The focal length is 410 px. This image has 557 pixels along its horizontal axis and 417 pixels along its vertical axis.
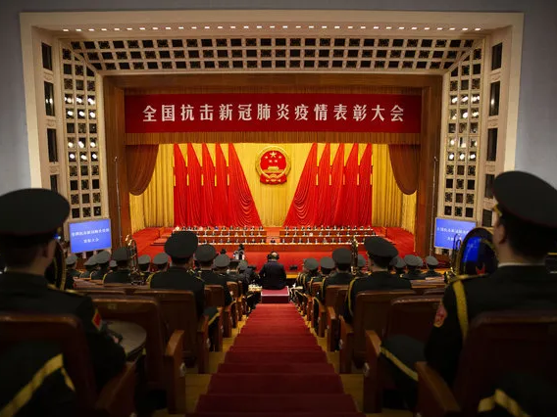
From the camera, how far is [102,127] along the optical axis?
34.1 ft

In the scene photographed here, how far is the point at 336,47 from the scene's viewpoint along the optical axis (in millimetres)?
9475

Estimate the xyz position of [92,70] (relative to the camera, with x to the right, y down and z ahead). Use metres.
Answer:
(-4.50, -3.34, 10.06)

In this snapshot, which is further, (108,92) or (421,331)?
(108,92)

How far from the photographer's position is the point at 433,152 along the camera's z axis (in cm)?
1064

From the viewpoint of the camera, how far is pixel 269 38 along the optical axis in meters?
9.33

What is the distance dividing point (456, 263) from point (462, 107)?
823 centimetres

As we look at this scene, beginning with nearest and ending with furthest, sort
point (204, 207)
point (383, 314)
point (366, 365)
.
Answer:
point (366, 365)
point (383, 314)
point (204, 207)

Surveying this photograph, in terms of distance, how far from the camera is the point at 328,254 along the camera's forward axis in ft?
42.3

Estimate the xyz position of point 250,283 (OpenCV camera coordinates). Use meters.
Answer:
(-0.64, 1.72, 9.51)

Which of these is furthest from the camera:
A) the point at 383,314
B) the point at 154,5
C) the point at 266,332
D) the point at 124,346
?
the point at 154,5

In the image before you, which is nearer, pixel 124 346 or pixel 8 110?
pixel 124 346

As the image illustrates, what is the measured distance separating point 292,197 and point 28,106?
10.3 meters

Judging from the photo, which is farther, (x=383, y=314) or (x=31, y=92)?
(x=31, y=92)

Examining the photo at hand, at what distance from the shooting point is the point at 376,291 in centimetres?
279

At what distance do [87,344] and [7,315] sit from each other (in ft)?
0.98

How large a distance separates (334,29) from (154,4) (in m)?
3.73

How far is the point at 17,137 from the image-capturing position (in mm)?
8741

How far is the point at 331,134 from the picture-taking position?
1071 centimetres

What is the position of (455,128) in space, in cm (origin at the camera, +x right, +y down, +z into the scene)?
(434, -196, 1017)

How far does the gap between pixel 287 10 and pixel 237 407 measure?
7.89 metres

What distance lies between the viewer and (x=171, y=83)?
1035cm

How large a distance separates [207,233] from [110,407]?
13329 millimetres
